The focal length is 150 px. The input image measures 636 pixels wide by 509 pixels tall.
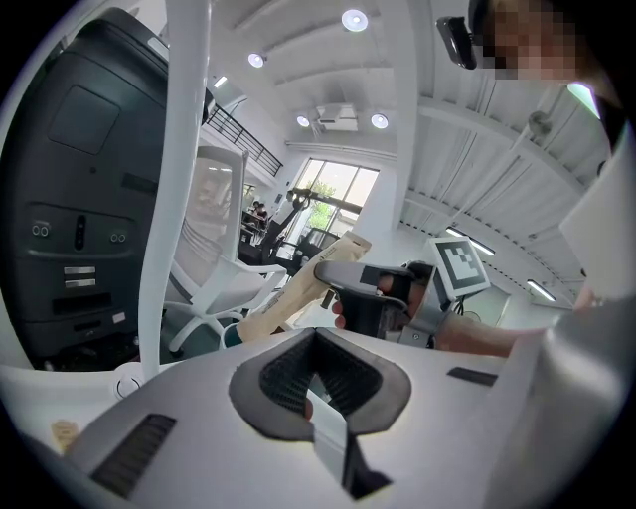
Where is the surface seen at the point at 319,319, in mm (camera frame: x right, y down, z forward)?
(19, 299, 650)

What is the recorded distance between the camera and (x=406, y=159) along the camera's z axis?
1560 millimetres

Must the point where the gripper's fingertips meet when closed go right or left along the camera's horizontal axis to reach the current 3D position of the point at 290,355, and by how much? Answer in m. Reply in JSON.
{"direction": "left", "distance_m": 0.022}

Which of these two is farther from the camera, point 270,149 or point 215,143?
point 270,149

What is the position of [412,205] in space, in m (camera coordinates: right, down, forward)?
(2.134, -1.068, 2.866)

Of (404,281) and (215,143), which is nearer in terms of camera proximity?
(404,281)

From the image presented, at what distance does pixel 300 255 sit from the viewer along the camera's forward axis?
1744 millimetres

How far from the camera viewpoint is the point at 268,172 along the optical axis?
5493 millimetres

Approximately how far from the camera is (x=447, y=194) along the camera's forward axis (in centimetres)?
194.0

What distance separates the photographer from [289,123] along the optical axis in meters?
4.738

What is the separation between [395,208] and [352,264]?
3.520 m

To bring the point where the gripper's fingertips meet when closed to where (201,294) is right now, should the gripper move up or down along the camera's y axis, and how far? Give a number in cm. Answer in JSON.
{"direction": "down", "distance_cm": 7.7}

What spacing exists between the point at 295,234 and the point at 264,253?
166.96 inches

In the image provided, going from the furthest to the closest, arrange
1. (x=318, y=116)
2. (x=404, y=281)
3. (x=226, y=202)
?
(x=318, y=116) > (x=226, y=202) > (x=404, y=281)

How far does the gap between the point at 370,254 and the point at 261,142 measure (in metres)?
5.480

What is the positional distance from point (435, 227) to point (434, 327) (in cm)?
420.3

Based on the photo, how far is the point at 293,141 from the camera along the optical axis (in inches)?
206.79

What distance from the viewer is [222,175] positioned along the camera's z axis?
36.9 centimetres

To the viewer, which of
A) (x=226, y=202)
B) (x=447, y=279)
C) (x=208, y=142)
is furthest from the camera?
(x=208, y=142)

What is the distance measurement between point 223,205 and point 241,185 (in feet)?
0.318

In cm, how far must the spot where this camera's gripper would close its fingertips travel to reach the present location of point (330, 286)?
6.7

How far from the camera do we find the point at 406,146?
4.492ft

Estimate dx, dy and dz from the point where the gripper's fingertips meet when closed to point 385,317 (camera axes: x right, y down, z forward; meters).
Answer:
(0.066, 0.015, 0.035)

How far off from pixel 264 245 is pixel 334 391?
109.0cm

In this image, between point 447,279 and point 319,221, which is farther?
point 319,221

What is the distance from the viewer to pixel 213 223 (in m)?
0.437

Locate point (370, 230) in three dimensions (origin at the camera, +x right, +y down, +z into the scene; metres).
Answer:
(1.615, -0.704, 4.245)
